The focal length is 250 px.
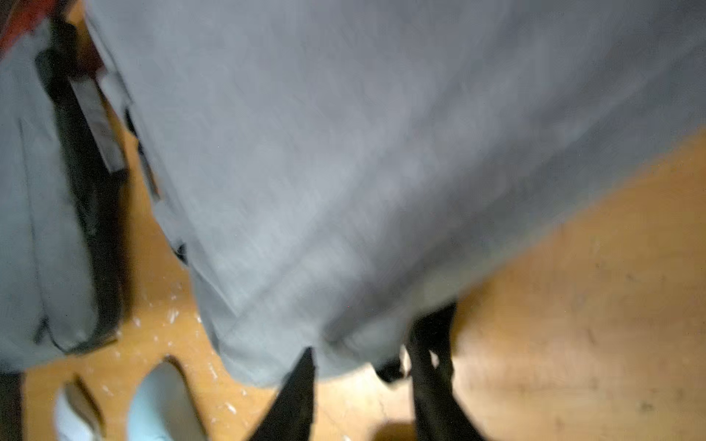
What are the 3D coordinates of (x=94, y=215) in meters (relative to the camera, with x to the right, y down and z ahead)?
(-0.286, -0.005, 0.274)

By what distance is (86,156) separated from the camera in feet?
0.923

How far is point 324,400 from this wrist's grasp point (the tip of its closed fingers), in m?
0.101

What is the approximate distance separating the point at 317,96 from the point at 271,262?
0.075 m

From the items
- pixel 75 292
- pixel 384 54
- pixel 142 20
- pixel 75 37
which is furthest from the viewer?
pixel 75 37

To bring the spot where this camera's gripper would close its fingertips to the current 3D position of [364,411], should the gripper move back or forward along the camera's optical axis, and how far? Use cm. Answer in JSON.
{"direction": "forward", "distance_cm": 6.1}

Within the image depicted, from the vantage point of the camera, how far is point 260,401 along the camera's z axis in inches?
7.83

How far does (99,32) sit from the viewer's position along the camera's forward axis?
17.8 centimetres

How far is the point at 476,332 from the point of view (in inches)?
5.09

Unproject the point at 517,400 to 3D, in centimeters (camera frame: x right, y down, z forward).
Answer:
(8.1, 8.3, 12.1)

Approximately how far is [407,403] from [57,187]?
40.5 cm

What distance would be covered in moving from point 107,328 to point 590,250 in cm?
42.8

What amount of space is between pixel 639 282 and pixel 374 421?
0.149m

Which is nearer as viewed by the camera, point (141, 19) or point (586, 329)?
point (586, 329)

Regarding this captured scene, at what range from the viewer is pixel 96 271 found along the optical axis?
0.269 metres

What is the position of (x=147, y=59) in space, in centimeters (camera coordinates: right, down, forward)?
(-12.5, -9.1, 15.1)

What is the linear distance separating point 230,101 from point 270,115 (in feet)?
0.085

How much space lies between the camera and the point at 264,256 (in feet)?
0.396

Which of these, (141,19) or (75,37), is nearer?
(141,19)

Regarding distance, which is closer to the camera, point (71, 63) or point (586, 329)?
point (586, 329)

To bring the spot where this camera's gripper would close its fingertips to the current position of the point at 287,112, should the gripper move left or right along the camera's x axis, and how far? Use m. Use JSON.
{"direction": "left", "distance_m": 0.030}

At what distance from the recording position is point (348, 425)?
16.1 cm

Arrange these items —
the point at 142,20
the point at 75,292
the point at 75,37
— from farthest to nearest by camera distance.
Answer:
1. the point at 75,37
2. the point at 75,292
3. the point at 142,20

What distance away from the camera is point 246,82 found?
0.119 meters

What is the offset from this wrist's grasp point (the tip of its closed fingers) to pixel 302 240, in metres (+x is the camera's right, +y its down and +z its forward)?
(-0.023, -0.042, 0.016)

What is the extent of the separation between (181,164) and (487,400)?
0.201 metres

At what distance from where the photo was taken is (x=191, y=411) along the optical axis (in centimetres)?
23.5
